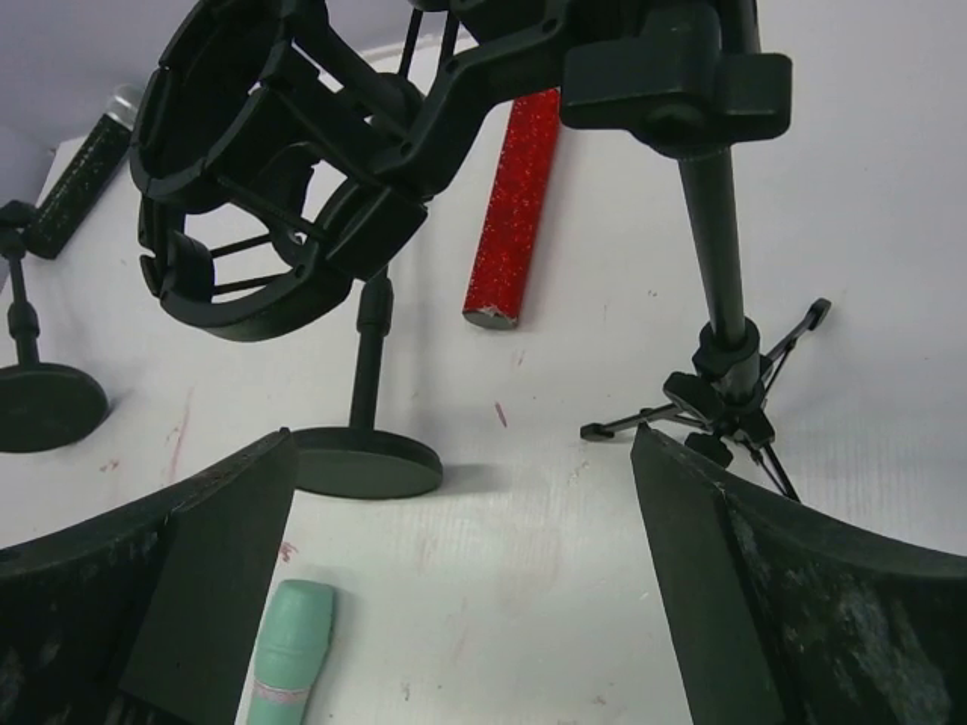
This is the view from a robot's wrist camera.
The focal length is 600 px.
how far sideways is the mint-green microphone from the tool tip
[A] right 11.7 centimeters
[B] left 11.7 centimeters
[B]
